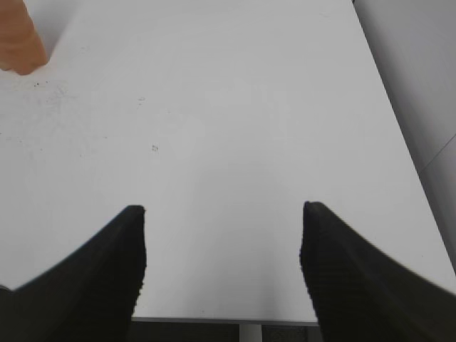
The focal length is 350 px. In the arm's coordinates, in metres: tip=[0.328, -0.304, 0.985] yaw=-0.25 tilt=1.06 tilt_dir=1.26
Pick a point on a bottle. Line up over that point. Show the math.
Bottle: at (18, 35)
Where the gripper would land: (192, 341)
Offset right in the picture ≈ -0.229 m
Offset up in the picture ≈ 0.328 m
Picture right, in the arm's axes = (cos(yaw), sin(yaw)) = (cos(-0.25), sin(-0.25)) = (0.969, -0.247)
Picture up, in the arm's axes = (-sin(yaw), cos(yaw)) = (0.247, 0.969)
Move = offset right × picture right + offset up × picture up = -0.229 × (0.969, -0.247) + 0.328 × (0.247, 0.969) = (-0.141, 0.374) m
Goal = tip + move = (0.328, -0.304) + (-0.141, 0.374) = (0.187, 0.070) m
Length of the move = √((-0.141)² + 0.374²) = 0.400 m
Lined up before the move (within 0.02 m)? 0.400 ≥ 0.02, so no
